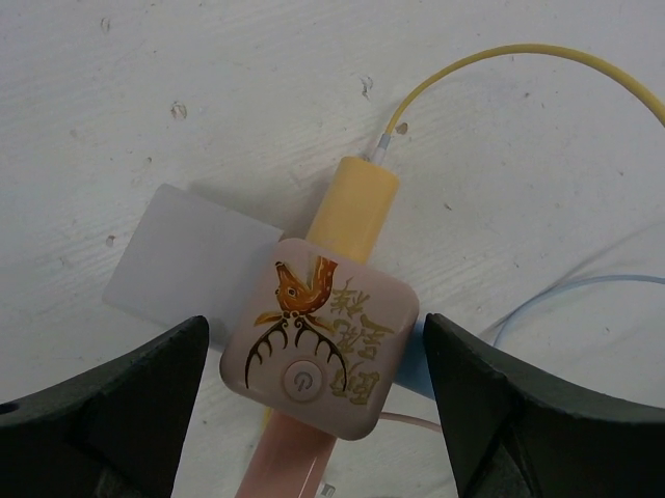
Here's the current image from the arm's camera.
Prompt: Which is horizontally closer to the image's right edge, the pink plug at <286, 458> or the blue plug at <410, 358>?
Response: the blue plug

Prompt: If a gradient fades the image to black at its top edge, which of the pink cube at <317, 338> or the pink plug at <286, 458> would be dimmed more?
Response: the pink cube

